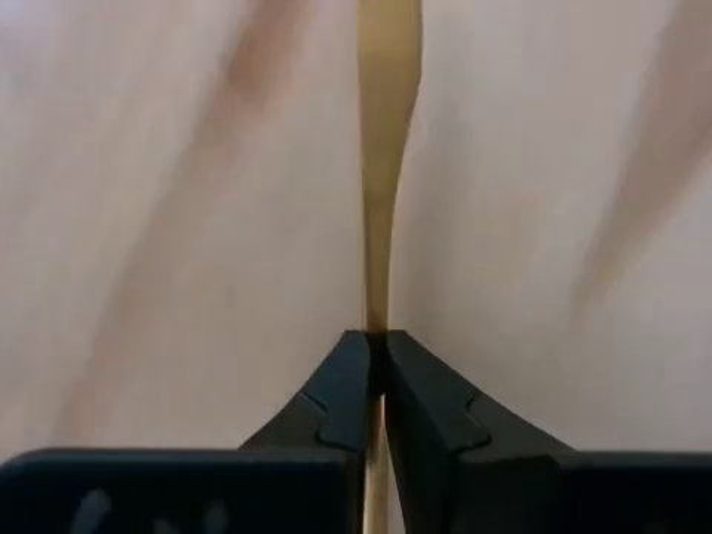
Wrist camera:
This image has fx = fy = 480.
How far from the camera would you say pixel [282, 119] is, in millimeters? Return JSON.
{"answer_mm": 111}
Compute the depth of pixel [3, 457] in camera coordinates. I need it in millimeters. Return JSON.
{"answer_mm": 116}
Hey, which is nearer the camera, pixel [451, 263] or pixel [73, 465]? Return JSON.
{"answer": "pixel [73, 465]"}
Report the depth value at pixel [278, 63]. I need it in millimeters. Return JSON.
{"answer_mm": 110}
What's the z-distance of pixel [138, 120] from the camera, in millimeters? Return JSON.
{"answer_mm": 112}
